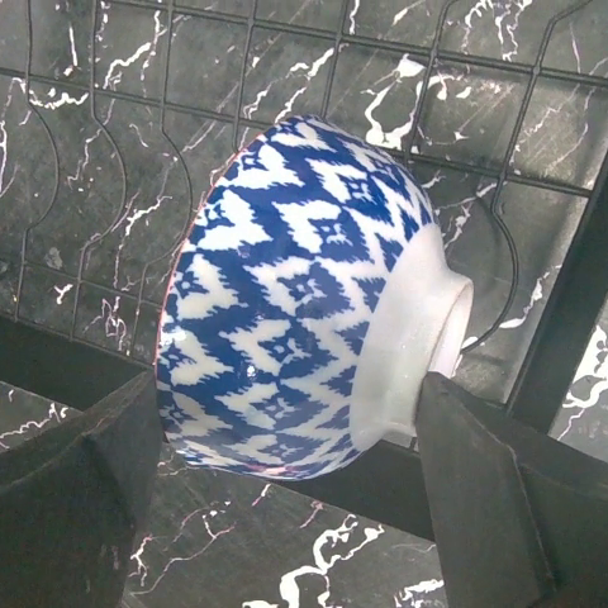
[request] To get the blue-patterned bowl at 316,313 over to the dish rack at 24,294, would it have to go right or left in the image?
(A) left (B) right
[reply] (A)
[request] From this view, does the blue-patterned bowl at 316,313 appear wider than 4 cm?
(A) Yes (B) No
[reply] (A)
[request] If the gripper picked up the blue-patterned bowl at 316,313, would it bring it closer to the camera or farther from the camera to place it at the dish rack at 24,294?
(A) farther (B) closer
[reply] (A)
